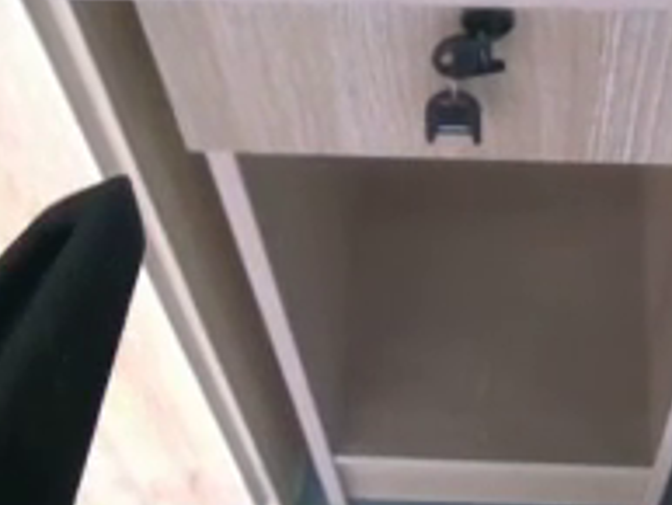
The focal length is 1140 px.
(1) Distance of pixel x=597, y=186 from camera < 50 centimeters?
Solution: no
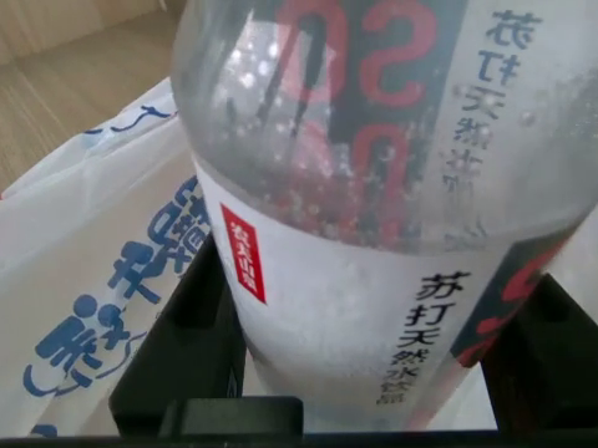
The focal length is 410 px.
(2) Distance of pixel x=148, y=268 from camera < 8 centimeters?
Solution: no
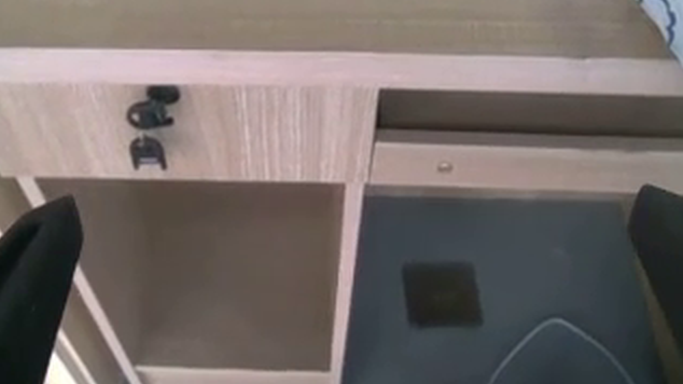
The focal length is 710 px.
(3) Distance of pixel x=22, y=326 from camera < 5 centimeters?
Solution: no
